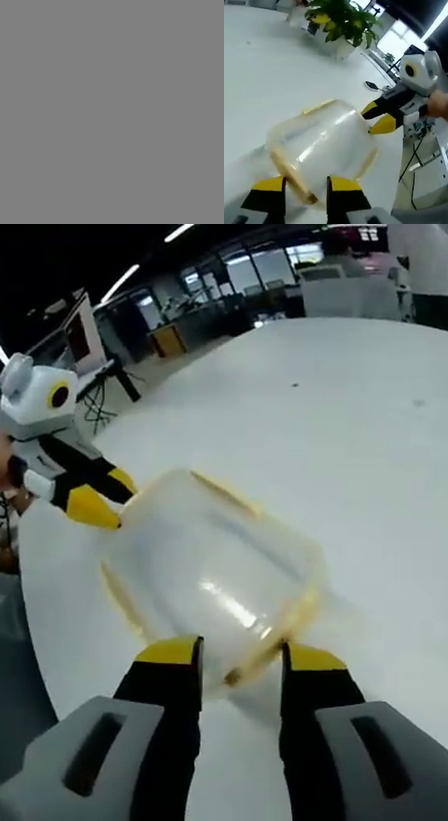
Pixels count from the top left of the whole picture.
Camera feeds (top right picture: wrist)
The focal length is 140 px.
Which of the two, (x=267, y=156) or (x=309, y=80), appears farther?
(x=309, y=80)

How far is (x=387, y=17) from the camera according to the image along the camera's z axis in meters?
4.470

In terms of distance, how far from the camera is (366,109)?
262 millimetres

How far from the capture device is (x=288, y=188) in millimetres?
159

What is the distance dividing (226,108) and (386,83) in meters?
1.139

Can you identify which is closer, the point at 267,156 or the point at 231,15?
the point at 267,156

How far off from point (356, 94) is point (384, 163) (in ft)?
0.877

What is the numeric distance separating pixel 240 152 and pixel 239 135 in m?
0.026

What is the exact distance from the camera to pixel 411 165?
2.657 meters

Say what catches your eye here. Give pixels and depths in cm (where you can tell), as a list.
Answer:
- clear plastic container (319,144)
- potted green plant (343,18): 45.8 cm
- yellow latch (295,180): 11.5 cm

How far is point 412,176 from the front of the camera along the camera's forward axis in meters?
2.417

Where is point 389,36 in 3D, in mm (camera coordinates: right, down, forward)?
(2375, -3057, 4772)

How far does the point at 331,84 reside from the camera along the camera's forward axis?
0.424 m

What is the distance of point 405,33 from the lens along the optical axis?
4408 mm

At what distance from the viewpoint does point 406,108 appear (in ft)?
0.718

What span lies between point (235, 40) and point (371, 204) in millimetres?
544

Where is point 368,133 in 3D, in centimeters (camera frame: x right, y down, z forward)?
(5.6, 3.6, 22.8)

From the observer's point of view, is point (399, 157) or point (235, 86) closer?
point (235, 86)
